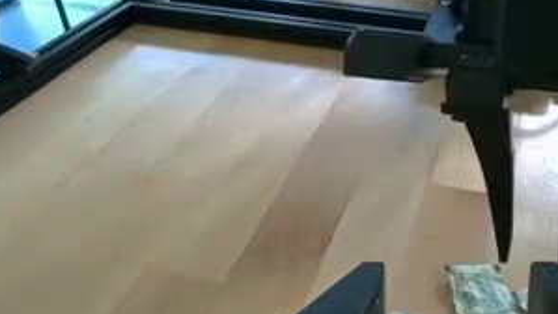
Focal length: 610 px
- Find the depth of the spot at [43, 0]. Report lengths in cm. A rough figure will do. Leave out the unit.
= 318
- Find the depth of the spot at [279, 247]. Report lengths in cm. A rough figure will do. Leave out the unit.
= 37
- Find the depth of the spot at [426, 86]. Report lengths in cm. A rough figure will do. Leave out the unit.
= 53
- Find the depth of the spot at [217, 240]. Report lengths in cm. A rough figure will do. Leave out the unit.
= 38
